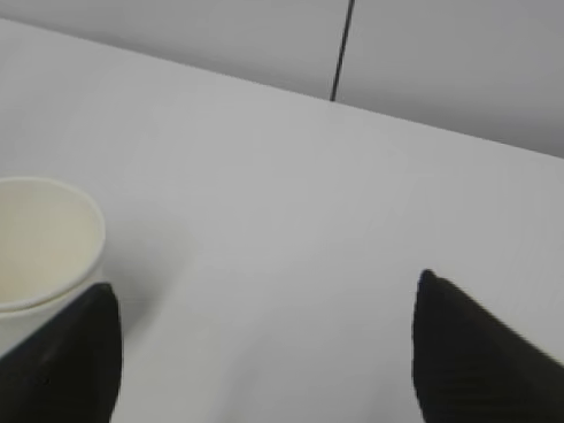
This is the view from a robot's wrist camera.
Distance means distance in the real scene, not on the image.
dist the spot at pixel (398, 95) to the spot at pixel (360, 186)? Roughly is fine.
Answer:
14 cm.
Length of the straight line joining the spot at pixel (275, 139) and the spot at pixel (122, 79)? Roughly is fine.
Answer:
15 cm.
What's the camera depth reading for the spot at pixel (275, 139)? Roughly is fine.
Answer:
44 cm.
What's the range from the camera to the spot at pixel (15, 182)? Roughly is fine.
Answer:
24 cm.
